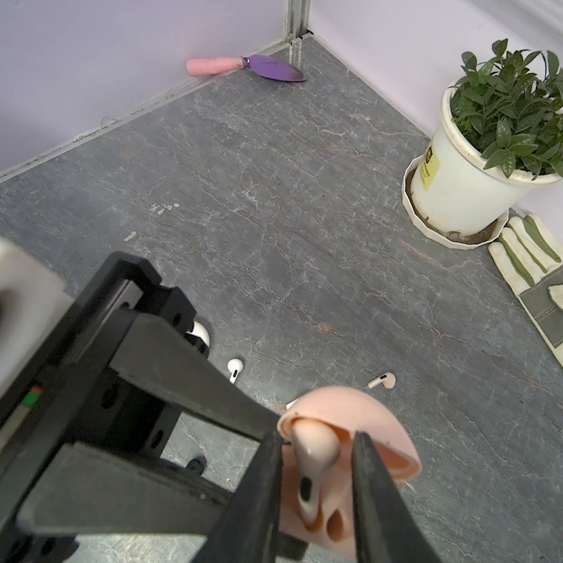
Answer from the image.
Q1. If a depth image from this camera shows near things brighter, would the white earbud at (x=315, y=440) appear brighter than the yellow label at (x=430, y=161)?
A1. yes

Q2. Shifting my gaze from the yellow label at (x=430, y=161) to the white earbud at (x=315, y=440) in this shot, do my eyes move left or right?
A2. left

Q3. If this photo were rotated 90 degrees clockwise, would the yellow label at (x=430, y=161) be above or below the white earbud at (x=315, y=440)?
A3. below

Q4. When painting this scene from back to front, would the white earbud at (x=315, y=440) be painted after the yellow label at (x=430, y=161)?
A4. yes

